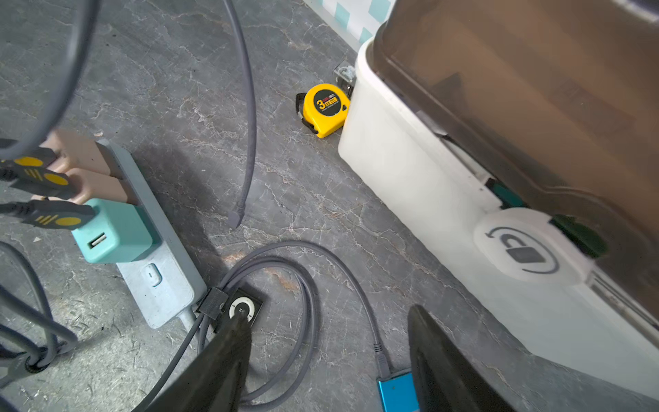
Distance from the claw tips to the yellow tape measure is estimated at 247 mm.
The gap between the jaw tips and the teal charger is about 168 mm.
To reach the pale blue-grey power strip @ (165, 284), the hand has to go left.
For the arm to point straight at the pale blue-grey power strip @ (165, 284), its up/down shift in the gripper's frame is 64 mm down.
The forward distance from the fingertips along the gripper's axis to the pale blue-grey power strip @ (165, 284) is 86 mm.
